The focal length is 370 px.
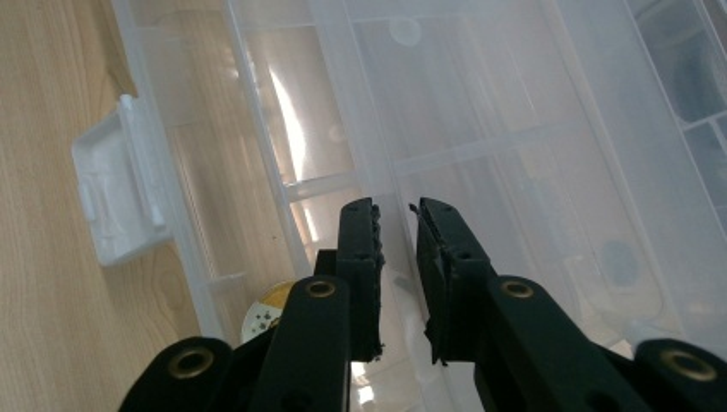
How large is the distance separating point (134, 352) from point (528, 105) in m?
0.28

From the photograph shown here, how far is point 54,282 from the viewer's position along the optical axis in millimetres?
219

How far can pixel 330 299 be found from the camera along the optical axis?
0.07 metres

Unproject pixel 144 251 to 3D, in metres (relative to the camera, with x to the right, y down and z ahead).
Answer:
(-0.104, 0.022, 0.178)

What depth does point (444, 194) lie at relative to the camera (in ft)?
0.63

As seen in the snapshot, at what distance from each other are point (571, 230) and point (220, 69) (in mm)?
268

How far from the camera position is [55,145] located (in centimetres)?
23.7

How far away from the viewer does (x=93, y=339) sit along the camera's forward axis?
0.715ft

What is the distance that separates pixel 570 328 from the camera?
0.200 feet

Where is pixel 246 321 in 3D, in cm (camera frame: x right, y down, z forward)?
(-7.6, 7.6, 24.2)

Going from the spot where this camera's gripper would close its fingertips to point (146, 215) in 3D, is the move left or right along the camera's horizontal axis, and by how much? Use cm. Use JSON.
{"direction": "left", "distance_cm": 10.1}

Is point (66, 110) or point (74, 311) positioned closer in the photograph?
point (74, 311)

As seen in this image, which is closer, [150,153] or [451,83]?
[150,153]

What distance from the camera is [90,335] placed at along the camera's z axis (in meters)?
0.22

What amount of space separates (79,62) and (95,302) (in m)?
0.16

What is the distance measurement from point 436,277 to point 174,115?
9.81 inches

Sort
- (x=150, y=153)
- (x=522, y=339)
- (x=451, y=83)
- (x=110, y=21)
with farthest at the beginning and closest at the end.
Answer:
1. (x=110, y=21)
2. (x=451, y=83)
3. (x=150, y=153)
4. (x=522, y=339)

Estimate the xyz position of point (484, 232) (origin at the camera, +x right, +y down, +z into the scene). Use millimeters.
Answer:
(63, 14, 194)

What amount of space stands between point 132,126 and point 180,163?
0.324 feet

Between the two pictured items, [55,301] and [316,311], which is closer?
[316,311]

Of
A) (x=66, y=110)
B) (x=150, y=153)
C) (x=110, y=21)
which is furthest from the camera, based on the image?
(x=110, y=21)

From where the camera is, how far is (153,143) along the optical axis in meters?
0.16

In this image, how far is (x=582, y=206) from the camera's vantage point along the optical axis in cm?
21.6

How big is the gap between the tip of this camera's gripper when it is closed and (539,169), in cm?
14.0

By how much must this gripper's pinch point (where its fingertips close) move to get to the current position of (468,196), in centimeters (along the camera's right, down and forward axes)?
(4.7, -1.1, 8.5)

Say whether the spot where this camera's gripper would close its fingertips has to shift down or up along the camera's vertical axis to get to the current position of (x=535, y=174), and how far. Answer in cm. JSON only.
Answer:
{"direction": "up", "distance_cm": 2.5}

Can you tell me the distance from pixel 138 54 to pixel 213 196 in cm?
10.8
